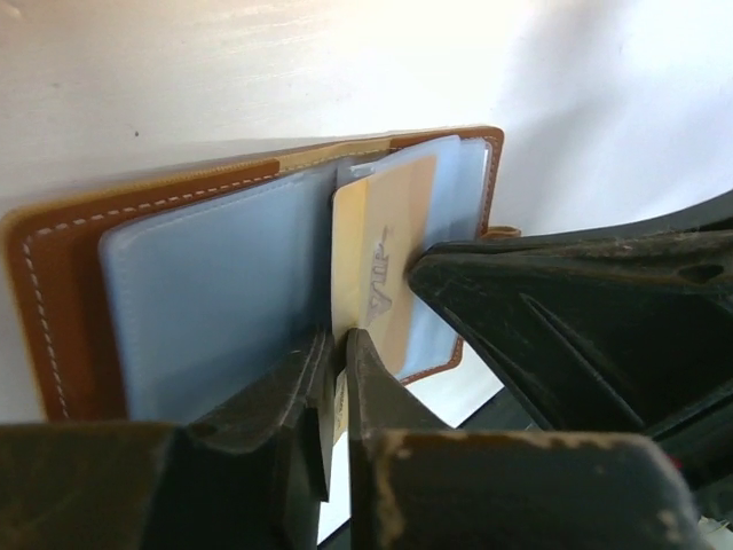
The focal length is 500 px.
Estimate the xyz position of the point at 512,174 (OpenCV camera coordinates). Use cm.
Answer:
(6.0, -4.1, 20.6)

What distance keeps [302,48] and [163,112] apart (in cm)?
3.7

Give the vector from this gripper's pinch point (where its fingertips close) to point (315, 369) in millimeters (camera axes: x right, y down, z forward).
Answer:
(-3, 2, -42)

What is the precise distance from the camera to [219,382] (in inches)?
5.04

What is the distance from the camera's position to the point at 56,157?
0.089 m

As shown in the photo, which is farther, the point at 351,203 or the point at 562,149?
the point at 562,149

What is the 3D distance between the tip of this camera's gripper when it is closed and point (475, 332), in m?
0.045

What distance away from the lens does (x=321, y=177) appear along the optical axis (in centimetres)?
12.8

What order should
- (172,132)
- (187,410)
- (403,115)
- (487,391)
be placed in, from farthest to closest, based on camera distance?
1. (487,391)
2. (403,115)
3. (187,410)
4. (172,132)

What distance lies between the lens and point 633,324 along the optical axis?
0.137 m

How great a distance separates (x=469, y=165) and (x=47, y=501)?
160 mm

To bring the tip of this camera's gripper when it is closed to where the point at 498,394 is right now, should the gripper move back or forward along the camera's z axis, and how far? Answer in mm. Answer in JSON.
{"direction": "forward", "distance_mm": 154}

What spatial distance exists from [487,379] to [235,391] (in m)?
0.180

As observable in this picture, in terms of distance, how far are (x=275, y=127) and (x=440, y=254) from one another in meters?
0.069

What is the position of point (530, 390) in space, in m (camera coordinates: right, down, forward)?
(0.052, 0.036, 0.158)

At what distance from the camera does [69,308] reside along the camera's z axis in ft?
0.321

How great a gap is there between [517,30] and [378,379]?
13.4cm

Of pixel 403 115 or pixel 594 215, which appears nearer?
pixel 403 115

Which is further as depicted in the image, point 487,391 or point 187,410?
point 487,391

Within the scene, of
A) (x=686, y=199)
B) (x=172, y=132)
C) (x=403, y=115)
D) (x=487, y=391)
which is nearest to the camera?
(x=172, y=132)

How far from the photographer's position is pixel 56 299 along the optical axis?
9.6cm

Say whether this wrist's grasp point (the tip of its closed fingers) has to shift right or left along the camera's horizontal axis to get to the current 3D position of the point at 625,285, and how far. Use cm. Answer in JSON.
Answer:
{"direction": "right", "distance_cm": 7.7}

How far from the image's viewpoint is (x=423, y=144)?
0.502 ft

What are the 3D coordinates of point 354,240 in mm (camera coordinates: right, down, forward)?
(-3, -10, 140)

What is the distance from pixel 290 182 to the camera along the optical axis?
12.1cm

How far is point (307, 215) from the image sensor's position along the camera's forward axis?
0.129 m

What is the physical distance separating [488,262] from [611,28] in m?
0.138
